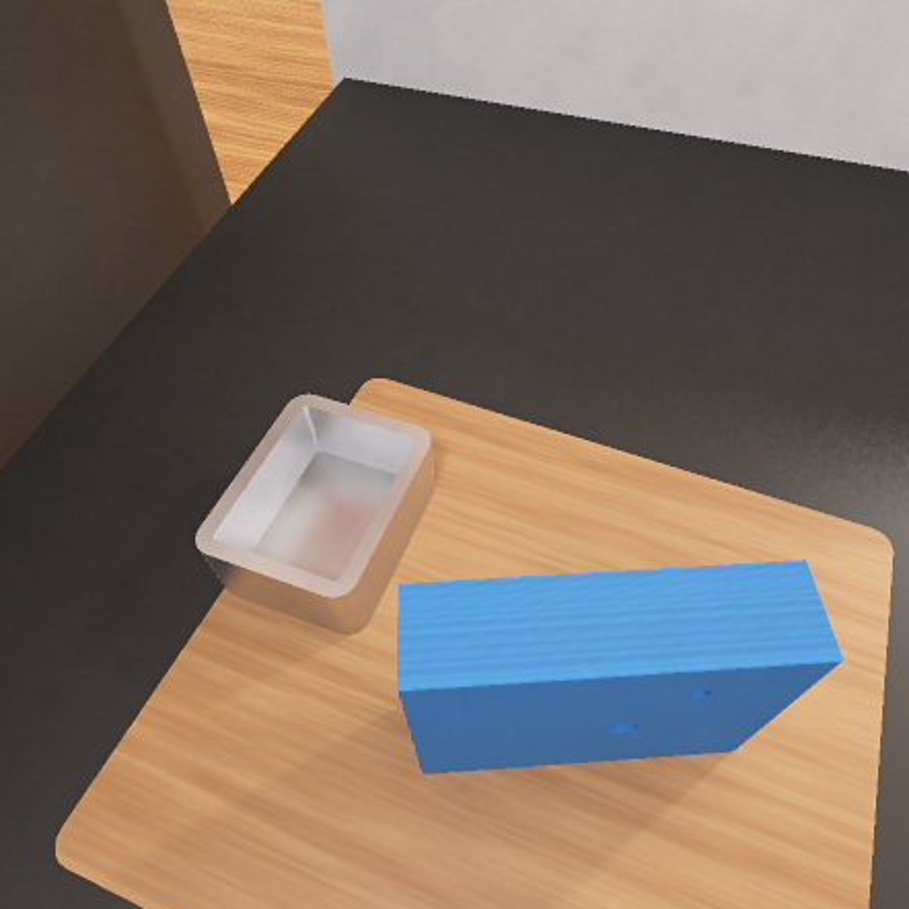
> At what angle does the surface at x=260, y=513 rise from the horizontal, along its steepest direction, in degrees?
90
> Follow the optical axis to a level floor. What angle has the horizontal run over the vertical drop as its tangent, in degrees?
38
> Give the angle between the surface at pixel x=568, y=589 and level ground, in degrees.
0
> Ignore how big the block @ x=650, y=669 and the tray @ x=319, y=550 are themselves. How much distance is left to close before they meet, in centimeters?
4.2
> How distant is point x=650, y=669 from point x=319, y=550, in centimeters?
19.7
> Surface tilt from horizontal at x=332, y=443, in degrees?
89
